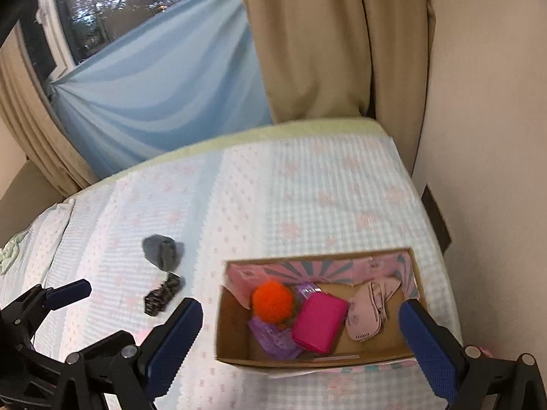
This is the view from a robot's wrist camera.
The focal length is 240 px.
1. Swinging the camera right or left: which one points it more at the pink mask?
right
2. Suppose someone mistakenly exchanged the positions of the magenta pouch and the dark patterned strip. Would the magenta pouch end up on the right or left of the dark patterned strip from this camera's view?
left
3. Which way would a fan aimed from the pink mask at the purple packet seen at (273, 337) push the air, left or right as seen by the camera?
left
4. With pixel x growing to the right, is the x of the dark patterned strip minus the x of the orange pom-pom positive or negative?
negative
